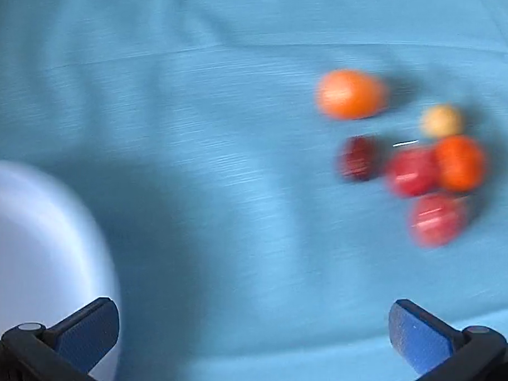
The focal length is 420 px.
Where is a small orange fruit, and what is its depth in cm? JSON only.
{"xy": [346, 93], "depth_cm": 25.3}
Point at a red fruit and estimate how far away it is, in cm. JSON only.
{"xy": [411, 174], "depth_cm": 23.7}
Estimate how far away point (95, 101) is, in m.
0.27
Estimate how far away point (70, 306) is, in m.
0.20
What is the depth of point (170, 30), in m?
0.30
